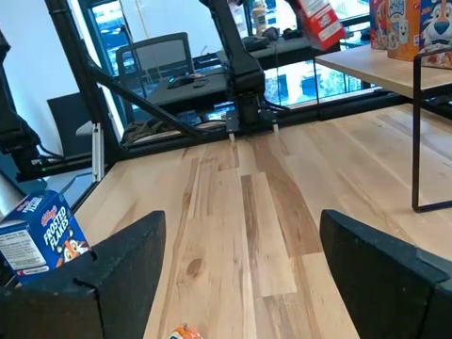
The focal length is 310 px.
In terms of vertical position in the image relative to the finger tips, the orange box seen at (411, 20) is further up.
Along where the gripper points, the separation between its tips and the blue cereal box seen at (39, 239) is 158 mm.
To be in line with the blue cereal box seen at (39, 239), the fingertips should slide 187 mm left.
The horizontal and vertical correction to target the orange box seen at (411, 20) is 245 mm right and 100 mm up.
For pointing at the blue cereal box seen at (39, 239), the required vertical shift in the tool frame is down.
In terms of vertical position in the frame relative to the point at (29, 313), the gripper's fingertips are further up.
